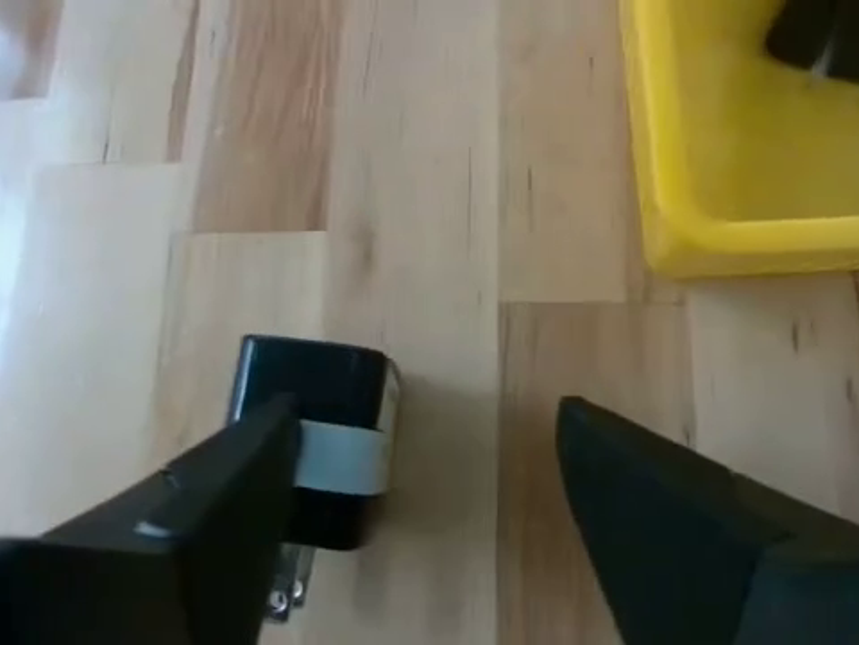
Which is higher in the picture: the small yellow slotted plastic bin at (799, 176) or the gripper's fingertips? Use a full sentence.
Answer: The small yellow slotted plastic bin at (799, 176) is higher in the picture.
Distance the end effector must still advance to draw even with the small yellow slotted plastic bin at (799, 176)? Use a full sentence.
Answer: In the gripper's forward direction, the gap from the tips to the small yellow slotted plastic bin measures 46 millimeters.
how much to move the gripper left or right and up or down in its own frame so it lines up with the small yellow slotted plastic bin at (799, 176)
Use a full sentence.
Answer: In the gripper's own frame, pointing the fingers straight at the small yellow slotted plastic bin at (799, 176) calls for a shift of 89 millimeters to the right and 42 millimeters up.
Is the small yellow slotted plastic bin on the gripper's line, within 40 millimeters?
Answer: no
